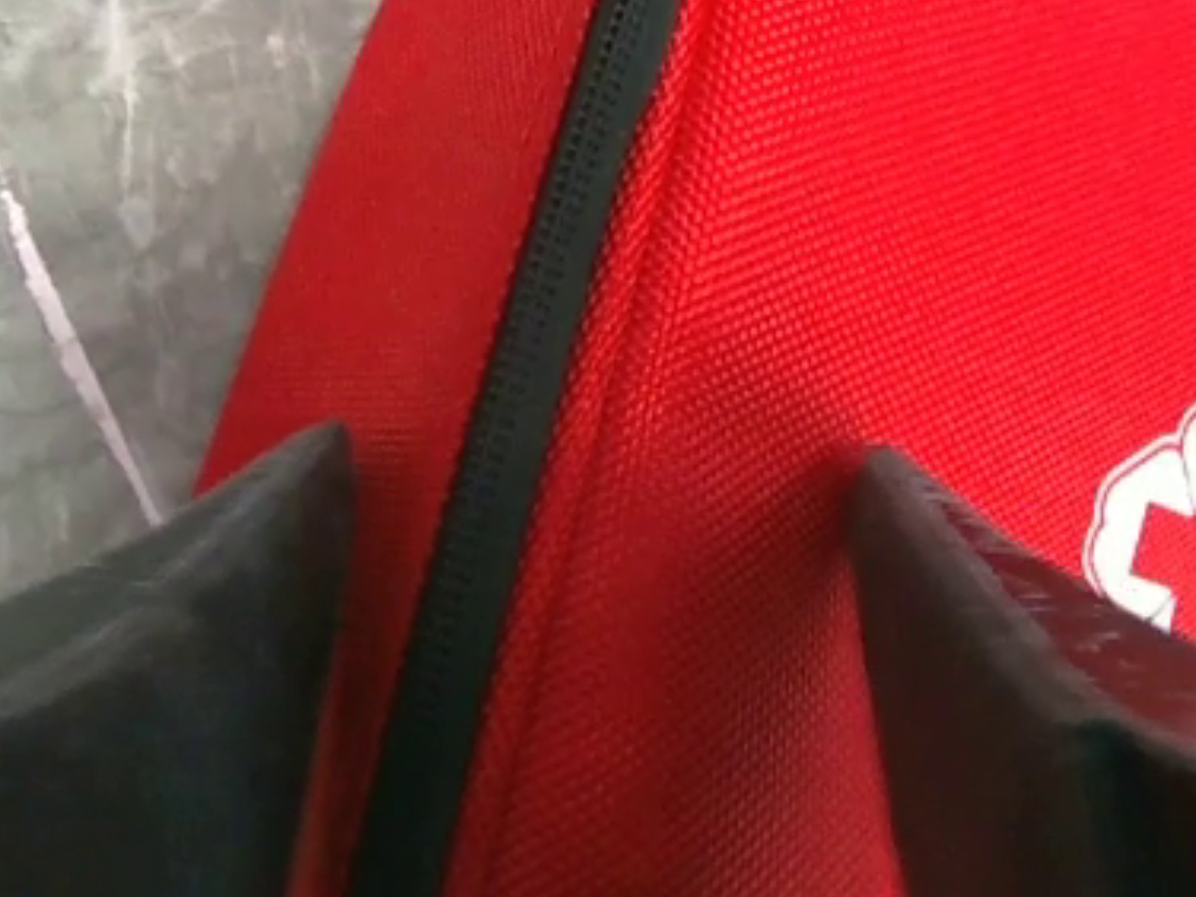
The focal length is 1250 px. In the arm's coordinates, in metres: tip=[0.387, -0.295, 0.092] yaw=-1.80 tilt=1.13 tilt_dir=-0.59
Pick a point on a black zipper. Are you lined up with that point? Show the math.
Black zipper: at (459, 615)
Spot straight below the gripper: (607, 467)
Offset right in the image ≈ -0.027 m
Offset up in the image ≈ -0.015 m
Image right, in the arm's axes = (cos(yaw), sin(yaw)) = (cos(-1.80), sin(-1.80)) = (-0.227, -0.974)
Image up, in the arm's axes = (-sin(yaw), cos(yaw)) = (0.974, -0.227)
Move = offset right × image right + offset up × image up = -0.027 × (-0.227, -0.974) + (-0.015) × (0.974, -0.227) = (-0.008, 0.030) m
Goal = tip + move = (0.387, -0.295) + (-0.008, 0.030) = (0.379, -0.265) m
Length of the move = √((-0.008)² + 0.030²) = 0.031 m
Lined up (within 0.02 m)? 0.031 ≥ 0.02, so no
